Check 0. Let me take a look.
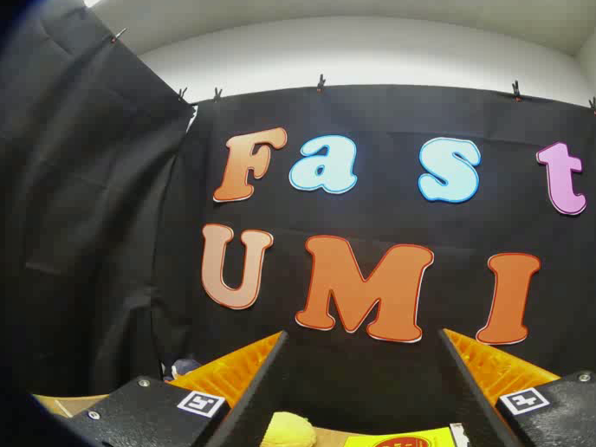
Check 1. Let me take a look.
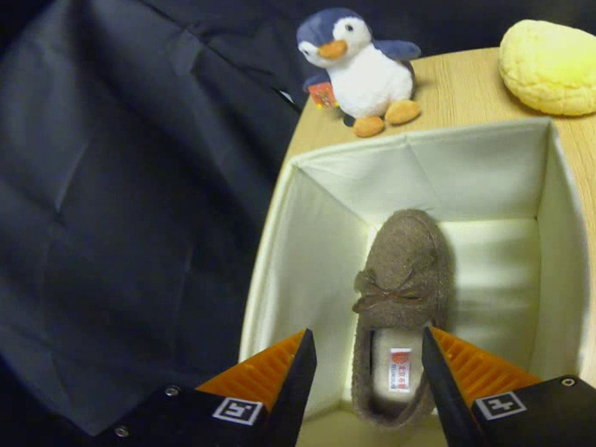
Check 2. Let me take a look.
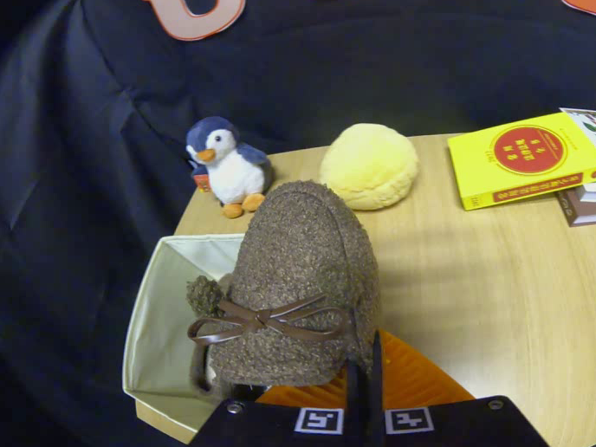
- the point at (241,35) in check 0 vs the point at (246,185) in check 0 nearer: The point at (246,185) in check 0
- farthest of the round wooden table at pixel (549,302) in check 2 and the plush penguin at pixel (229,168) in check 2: The plush penguin
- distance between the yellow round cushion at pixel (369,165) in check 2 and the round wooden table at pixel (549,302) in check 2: 0.36 m
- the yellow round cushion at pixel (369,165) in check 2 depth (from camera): 0.41 m
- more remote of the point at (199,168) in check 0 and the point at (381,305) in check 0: The point at (199,168) in check 0
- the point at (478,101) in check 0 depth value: 0.84 m
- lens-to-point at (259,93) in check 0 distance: 1.28 m
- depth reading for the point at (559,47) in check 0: 1.20 m
